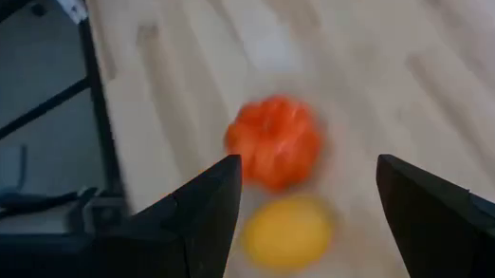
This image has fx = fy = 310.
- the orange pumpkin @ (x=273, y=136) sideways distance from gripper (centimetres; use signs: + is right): -2.2
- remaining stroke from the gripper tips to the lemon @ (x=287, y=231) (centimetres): 8.2
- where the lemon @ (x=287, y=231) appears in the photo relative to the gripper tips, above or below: below
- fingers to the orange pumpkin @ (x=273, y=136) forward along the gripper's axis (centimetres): 12.2
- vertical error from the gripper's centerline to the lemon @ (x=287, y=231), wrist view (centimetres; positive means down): 9.6
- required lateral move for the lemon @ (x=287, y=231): left
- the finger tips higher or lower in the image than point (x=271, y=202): higher
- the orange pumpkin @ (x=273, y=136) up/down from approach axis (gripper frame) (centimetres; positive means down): 4.0
